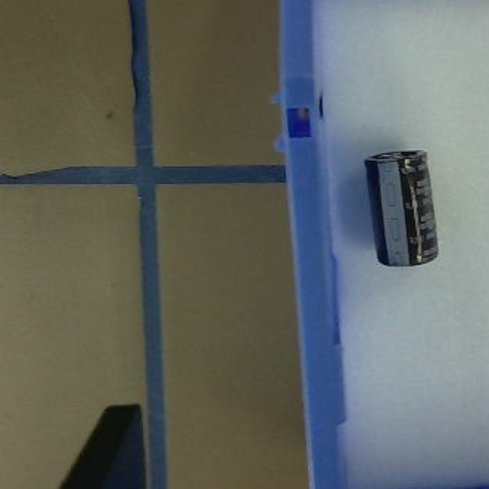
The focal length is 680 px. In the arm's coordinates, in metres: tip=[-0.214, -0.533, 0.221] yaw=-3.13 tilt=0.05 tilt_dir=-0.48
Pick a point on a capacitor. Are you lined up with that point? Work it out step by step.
Capacitor: at (398, 174)
Spot straight below the gripper: (339, 301)
Gap right in the picture ≈ 0.031 m
Gap up in the picture ≈ 0.040 m
Picture right, in the arm's axes = (cos(yaw), sin(yaw)) = (cos(-3.13), sin(-3.13)) = (-1.000, -0.012)
Picture up, in the arm's axes = (-sin(yaw), cos(yaw)) = (0.012, -1.000)
Move = gap right * picture right + gap up * picture up = 0.031 * (-1.000, -0.012) + 0.040 * (0.012, -1.000) = (-0.031, -0.040) m
New position = tip + move = (-0.214, -0.533) + (-0.031, -0.040) = (-0.245, -0.573) m
Length of the move = sqrt((-0.031)^2 + (-0.040)^2) = 0.051 m
Lined up (within 0.02 m)? 0.051 >= 0.02, so no
